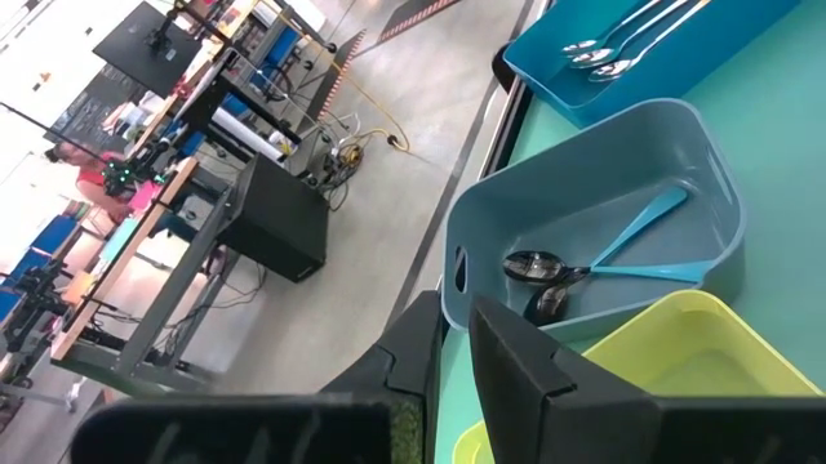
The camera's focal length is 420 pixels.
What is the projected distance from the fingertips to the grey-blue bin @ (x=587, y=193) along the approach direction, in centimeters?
Around 26.1 centimeters.

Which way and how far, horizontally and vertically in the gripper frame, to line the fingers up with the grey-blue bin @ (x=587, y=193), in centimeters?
Right: 13.9 centimeters; down: 3.5 centimeters.

